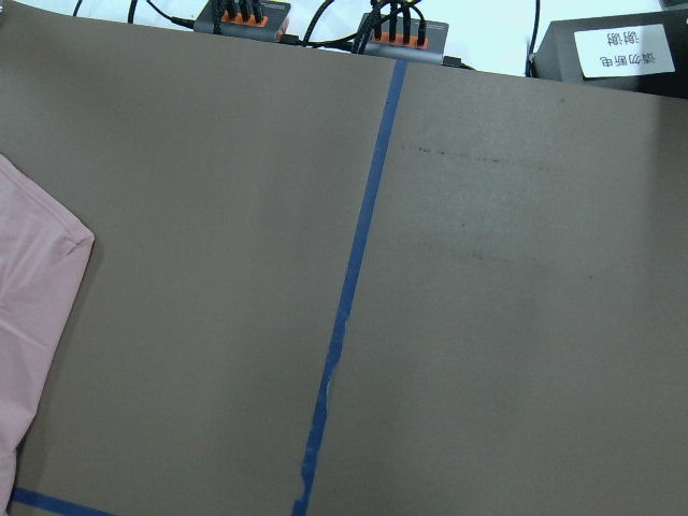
> Work out how far the surface at (390, 97) is from the camera's viewpoint. (Unit: cm)
41.9 centimeters
> Can you measure the surface at (650, 457) to the surface at (636, 81) in cm?
31.0 centimeters
> What depth does the camera see the surface at (166, 387) at in cm?
37.7 centimeters
> What's the z-distance of the surface at (276, 81) from the camera in cm?
43.1 centimeters
> camera to the surface at (636, 81) distance pls
(Unit: cm)
43.4 centimeters
> What's the range from the camera to the surface at (185, 158) in cm?
42.2 centimeters
> What is the distance between the camera and the surface at (650, 457) in cm?
33.9 centimeters
> Estimate how far from the lens the surface at (409, 232) is. (Unit: cm)
39.0 centimeters
